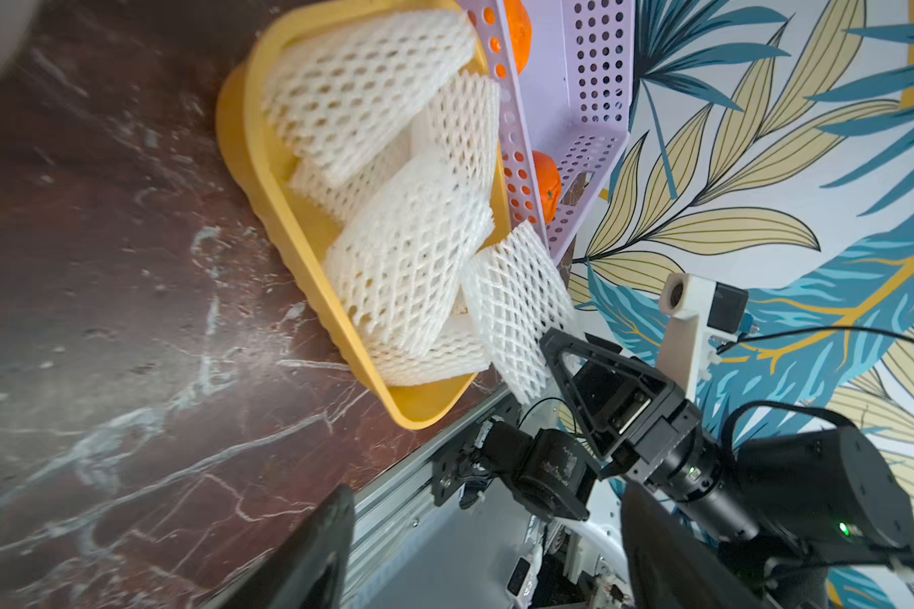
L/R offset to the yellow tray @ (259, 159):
3.4 inches to the left
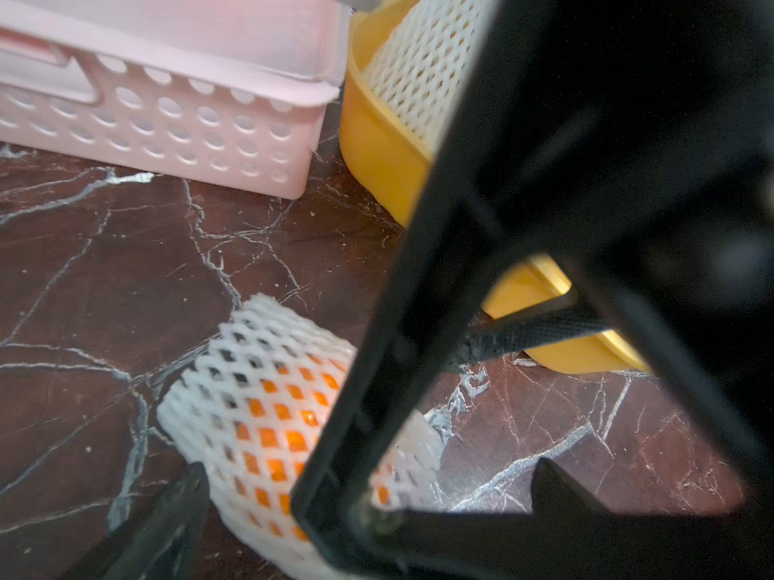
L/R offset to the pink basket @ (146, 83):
3.3 inches to the left
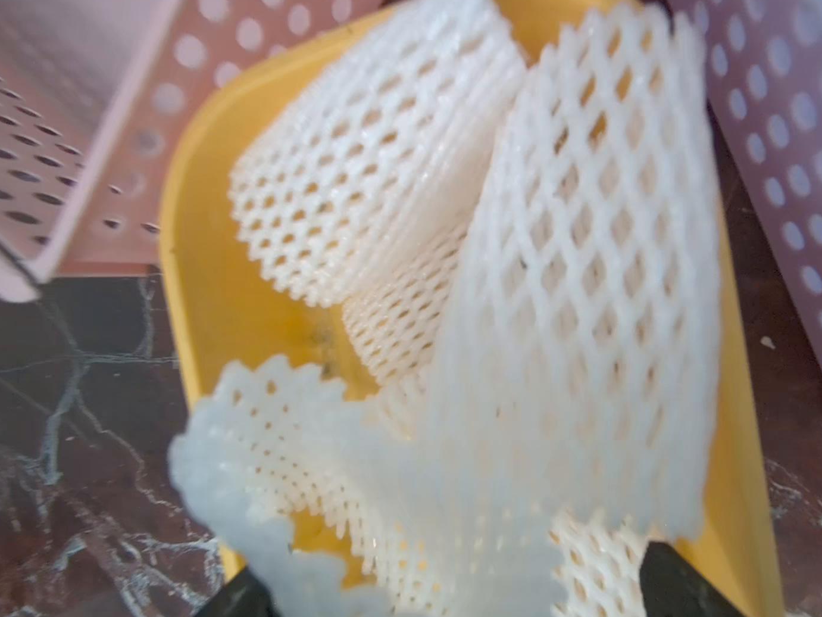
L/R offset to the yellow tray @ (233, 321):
3.5 inches to the left
